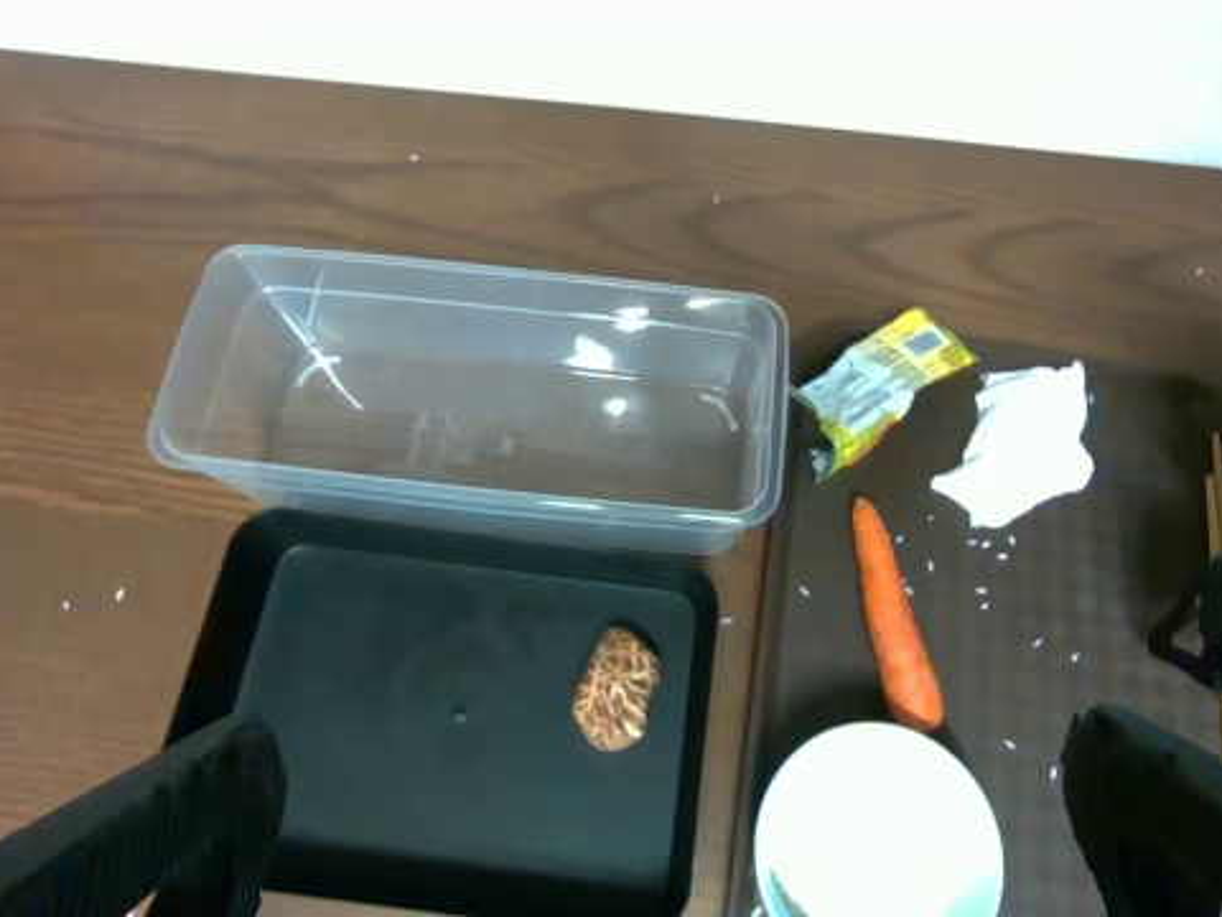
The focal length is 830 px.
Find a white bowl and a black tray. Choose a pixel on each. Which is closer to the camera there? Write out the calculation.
White bowl: pixel (877, 829), depth ≈ 42.6 cm
Black tray: pixel (395, 638), depth ≈ 47.1 cm
Comparison: 42.6 < 47.1
Closer to the camera: white bowl
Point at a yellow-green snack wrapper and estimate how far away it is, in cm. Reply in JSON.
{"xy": [910, 355], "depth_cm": 51.4}
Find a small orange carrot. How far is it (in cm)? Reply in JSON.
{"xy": [910, 683], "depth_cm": 44.8}
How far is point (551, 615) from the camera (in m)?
0.479
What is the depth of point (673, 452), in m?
0.521
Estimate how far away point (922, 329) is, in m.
0.530
